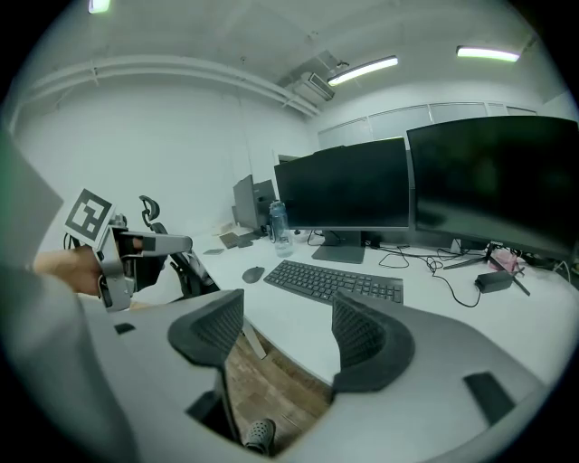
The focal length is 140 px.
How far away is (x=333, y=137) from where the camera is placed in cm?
264.4

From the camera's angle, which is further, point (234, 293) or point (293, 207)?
point (293, 207)

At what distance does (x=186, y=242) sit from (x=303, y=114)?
392.9 centimetres

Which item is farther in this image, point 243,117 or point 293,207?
point 243,117

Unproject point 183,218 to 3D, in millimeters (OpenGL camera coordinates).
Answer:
(-1222, 86, -1357)

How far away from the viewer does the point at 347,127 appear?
2.38 m

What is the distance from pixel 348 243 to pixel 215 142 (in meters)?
2.01

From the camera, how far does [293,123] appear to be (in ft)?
8.65

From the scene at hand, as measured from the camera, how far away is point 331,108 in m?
2.41

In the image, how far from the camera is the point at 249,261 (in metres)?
0.65

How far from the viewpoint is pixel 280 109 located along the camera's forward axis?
2361mm

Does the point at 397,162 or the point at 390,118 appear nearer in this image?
the point at 397,162

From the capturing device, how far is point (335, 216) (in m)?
0.54

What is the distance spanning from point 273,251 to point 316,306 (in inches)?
17.09

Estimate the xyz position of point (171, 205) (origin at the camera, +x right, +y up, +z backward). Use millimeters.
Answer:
(-1319, 226, -1256)

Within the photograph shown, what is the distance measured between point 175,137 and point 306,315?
2.10 meters

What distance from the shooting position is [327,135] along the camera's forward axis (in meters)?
2.72

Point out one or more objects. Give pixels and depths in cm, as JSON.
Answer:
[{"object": "mouse", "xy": [253, 273], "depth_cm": 49.5}]
